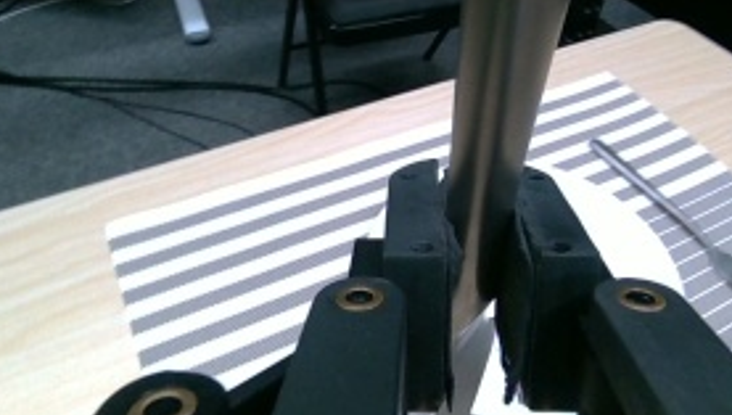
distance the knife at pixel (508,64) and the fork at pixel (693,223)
15.8 inches.
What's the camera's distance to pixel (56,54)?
65.5 inches.
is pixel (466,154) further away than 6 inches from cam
No.
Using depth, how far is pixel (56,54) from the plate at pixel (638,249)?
67.8 inches.
